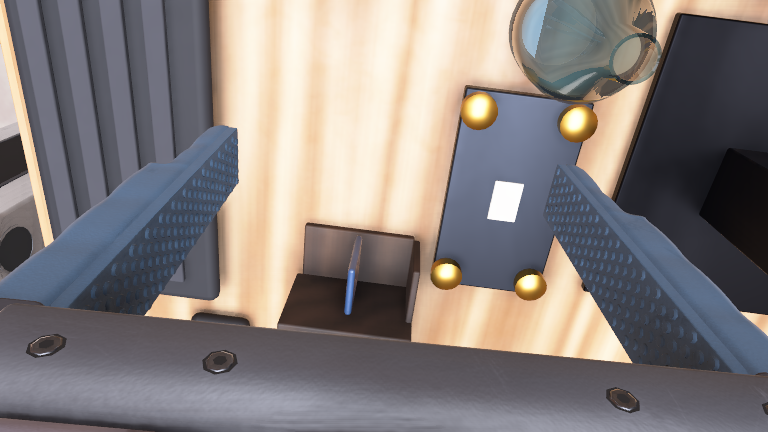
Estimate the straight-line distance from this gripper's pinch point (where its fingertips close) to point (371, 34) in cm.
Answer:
21.5

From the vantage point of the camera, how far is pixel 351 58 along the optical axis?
393 millimetres

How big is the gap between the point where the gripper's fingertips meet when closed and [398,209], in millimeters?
241

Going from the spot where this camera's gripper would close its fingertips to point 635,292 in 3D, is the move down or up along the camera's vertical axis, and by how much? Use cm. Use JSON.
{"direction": "down", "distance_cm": 3.8}

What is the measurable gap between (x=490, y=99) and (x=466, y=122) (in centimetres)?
2.4

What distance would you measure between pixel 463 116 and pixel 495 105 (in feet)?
0.082

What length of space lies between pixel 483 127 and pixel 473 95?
0.085 feet

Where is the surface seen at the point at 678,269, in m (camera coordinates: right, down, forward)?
(0.078, 0.014, 0.133)

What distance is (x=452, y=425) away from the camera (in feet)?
0.216

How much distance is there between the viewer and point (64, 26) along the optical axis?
1.182 feet

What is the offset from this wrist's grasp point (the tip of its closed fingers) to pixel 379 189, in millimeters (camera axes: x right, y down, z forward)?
(-9, -6, 233)

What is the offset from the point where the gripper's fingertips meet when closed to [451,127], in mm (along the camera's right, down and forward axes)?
(51, -55, 205)

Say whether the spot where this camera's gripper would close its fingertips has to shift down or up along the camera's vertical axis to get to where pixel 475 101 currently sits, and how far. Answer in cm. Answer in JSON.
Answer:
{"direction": "up", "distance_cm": 6.8}

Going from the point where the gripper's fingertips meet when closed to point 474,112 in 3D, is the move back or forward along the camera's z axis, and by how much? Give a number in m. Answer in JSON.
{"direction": "forward", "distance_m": 0.170}

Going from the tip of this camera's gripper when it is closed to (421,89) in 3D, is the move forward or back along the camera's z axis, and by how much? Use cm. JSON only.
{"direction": "forward", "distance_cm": 19.3}

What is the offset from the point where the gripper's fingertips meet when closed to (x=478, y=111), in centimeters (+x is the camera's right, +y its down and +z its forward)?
(6.6, -6.1, 17.0)

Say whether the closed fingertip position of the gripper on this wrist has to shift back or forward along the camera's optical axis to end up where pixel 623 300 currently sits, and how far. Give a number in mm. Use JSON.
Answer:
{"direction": "back", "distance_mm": 65}

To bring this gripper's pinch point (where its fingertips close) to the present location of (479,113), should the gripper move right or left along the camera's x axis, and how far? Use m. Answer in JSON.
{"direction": "right", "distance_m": 0.067}

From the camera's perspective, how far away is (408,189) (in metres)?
0.439

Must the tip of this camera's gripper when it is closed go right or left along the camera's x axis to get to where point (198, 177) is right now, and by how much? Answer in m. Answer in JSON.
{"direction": "left", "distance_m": 0.064}
